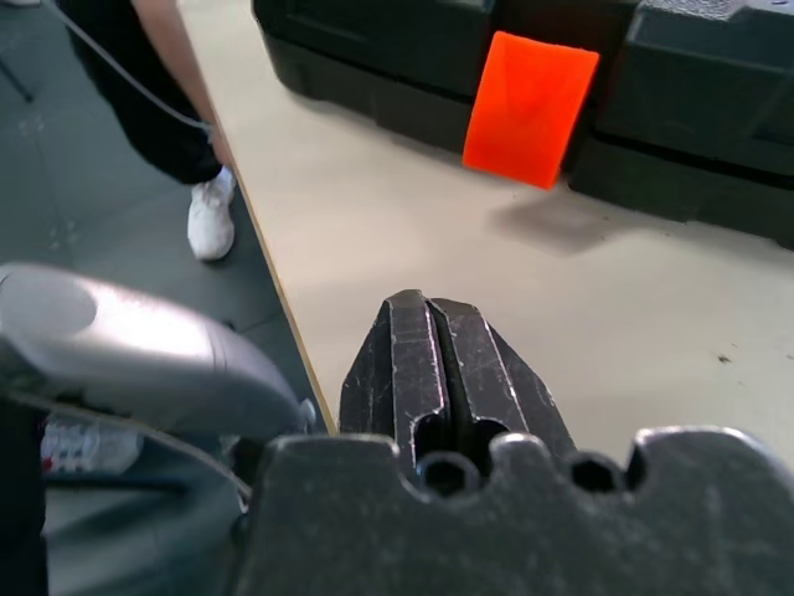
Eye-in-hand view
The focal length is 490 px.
Can you estimate how wide the latch actually is? Answer in a sentence.
Answer:
A grasp on the latch requires a jaw opening of about 1.2 inches.
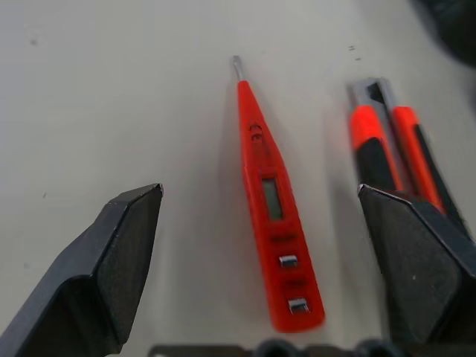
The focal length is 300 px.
Can you estimate how wide the tester screwdriver actually is? Answer in a sentence.
Answer:
A grasp on the tester screwdriver requires a jaw opening of about 0.6 inches.
